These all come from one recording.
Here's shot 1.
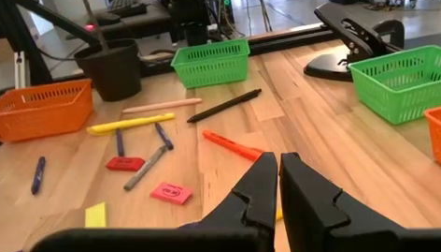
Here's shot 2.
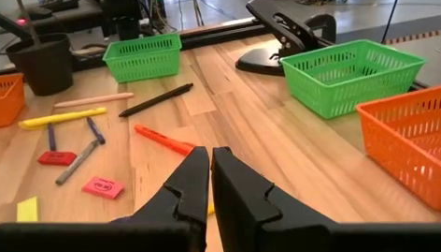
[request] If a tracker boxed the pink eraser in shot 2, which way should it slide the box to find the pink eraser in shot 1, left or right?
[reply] right
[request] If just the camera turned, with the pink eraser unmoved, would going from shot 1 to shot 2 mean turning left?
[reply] no
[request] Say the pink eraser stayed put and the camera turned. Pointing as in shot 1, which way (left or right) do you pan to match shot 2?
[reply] right
